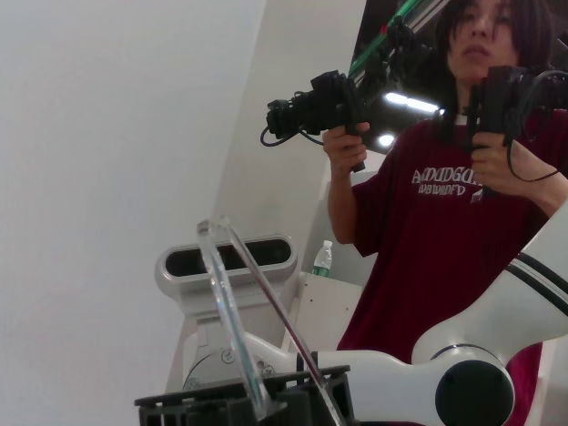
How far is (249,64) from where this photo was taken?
2.745ft

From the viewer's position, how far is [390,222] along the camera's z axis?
1123 mm

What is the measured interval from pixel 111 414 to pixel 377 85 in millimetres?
960

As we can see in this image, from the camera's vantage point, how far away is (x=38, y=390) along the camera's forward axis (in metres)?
0.73

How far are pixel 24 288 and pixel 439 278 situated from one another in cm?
67.9

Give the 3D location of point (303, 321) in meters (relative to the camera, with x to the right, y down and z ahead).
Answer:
(0.065, 0.361, 1.837)

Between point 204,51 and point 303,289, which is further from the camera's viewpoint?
point 303,289

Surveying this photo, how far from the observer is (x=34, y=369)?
28.87 inches

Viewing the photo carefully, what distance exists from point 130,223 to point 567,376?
9.426 feet

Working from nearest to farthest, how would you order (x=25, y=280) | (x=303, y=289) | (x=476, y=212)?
1. (x=25, y=280)
2. (x=476, y=212)
3. (x=303, y=289)

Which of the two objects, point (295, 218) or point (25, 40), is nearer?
point (25, 40)

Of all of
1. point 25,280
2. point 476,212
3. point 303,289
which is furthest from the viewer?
point 303,289

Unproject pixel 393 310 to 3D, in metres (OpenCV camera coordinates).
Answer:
(0.210, 0.188, 1.064)

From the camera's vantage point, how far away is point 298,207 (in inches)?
77.78

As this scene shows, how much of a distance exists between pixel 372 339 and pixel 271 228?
2.966ft

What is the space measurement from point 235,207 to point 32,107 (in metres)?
1.18

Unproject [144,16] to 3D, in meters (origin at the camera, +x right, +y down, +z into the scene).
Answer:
(-0.197, -0.277, 0.789)

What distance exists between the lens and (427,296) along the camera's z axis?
3.331 ft

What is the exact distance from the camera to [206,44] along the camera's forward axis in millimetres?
816

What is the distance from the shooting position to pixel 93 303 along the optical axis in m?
0.76

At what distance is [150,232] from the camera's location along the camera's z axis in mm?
784

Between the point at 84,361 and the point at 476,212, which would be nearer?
the point at 84,361

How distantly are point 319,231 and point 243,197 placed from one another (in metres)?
0.45
